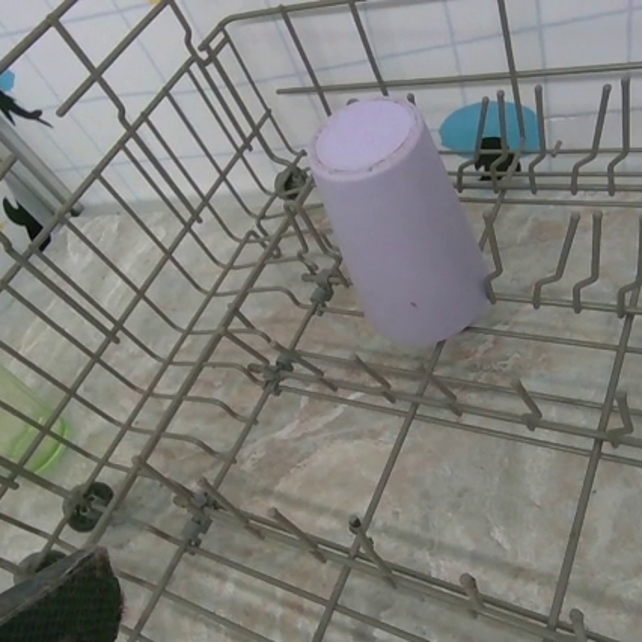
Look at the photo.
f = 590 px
Scanning this photo from bottom to top, which do you reach first, the rack wheel at [85, 505] or the lavender plastic cup at [403, 232]?
the rack wheel

Would 'it's to the left of the lavender plastic cup at [403, 232]' be a correct hint for locating the rack wheel at [85, 505] in this photo?
yes

Looking at this photo directly, which side of the picture is the dish rack at [620, 225] on, left or right?
right

To start with the rightmost of the two items in the image, which should the arm pick up, the lavender plastic cup at [403, 232] or the rack wheel at [85, 505]?
the lavender plastic cup

